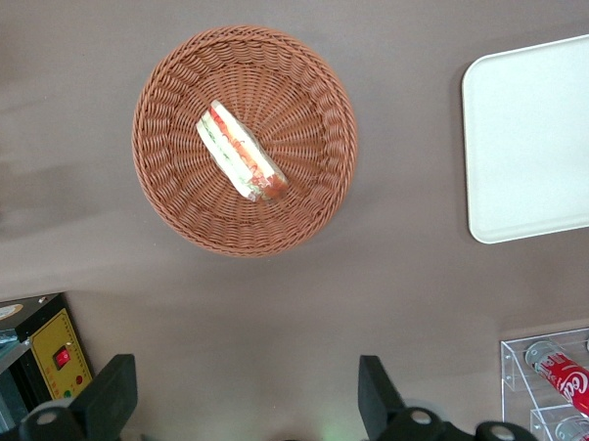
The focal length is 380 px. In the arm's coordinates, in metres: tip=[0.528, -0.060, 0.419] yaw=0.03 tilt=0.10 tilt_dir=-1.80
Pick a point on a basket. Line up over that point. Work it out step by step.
Basket: pixel (272, 82)
Going straight down, the gripper lands at: (275, 203)
Offset right in the image ≈ -0.001 m
Offset up in the image ≈ 0.165 m
Image right, in the arm's axes = (cos(yaw), sin(yaw)) = (cos(0.03), sin(0.03)) = (1.000, 0.030)
Image up, in the arm's axes = (-sin(yaw), cos(yaw)) = (-0.030, 1.000)
Move = offset right × image right + offset up × image up = -0.001 × (1.000, 0.030) + 0.165 × (-0.030, 1.000) = (-0.006, 0.165) m
Goal = tip + move = (0.528, -0.060) + (-0.006, 0.165) = (0.522, 0.105) m
Length of the move = √((-0.006)² + 0.165²) = 0.165 m
Lined up before the move (within 0.02 m)? 0.165 ≥ 0.02, so no
